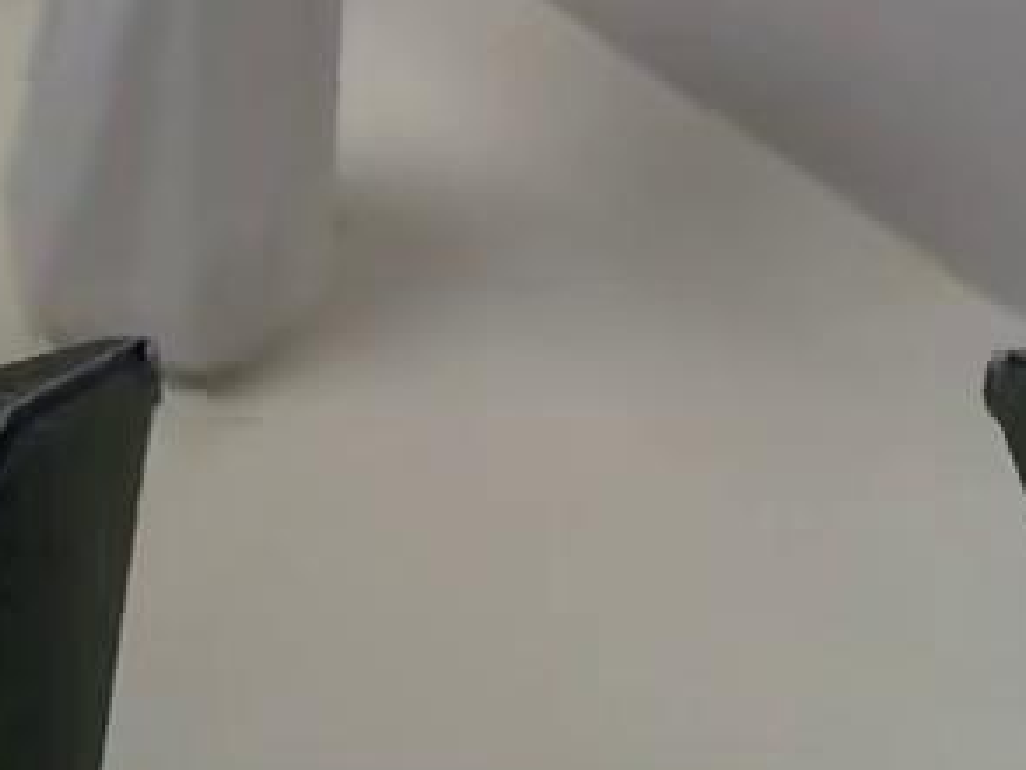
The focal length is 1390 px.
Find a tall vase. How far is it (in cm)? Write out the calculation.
Pixel: (180, 124)
Endpoints: (40, 23), (337, 37)
Span in the image = √((337 - 40)² + (37 - 23)²) = 297 px
Actual span ≈ 6.4 cm
Distance from the camera = focal length × actual span / span in the image = 1390 × 6.4 / 297 = 30.0 cm
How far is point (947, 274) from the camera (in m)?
0.442
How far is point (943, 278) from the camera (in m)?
0.441
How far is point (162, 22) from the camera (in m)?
0.271
